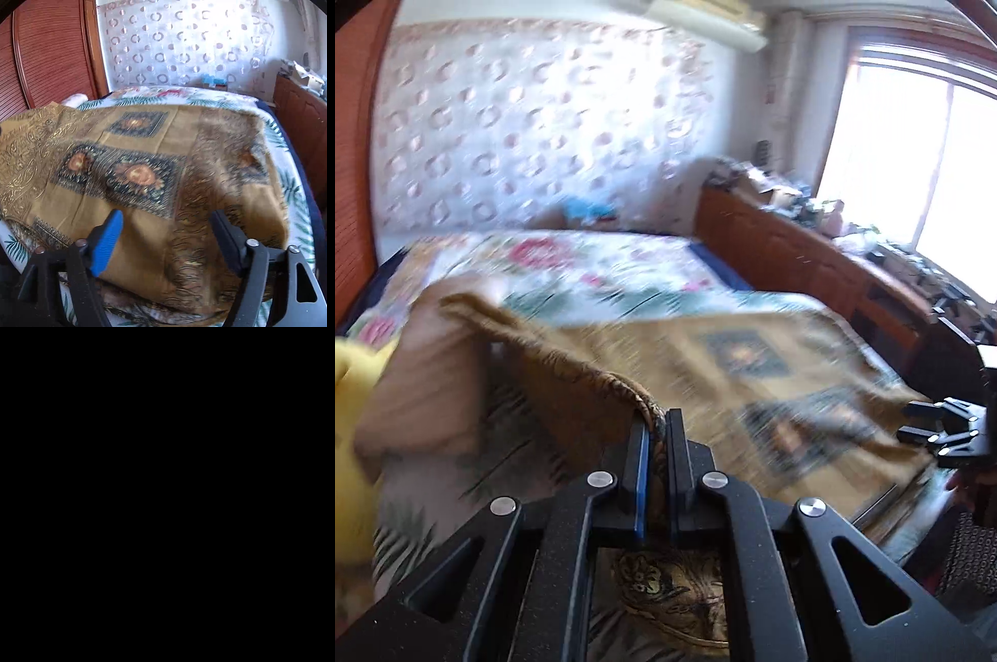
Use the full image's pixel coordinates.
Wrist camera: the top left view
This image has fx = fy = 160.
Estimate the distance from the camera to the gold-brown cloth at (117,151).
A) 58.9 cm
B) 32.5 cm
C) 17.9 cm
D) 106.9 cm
C)
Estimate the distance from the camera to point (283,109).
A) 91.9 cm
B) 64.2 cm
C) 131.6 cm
C)
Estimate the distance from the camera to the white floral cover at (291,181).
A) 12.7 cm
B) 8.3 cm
A)
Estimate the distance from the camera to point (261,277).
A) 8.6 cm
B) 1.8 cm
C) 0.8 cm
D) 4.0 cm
D)
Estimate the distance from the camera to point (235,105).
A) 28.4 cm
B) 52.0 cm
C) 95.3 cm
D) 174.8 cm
C)
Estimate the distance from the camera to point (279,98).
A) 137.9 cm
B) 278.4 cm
A)
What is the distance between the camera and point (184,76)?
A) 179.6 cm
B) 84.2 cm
A)
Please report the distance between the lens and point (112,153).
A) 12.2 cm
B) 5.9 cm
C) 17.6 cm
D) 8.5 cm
C)
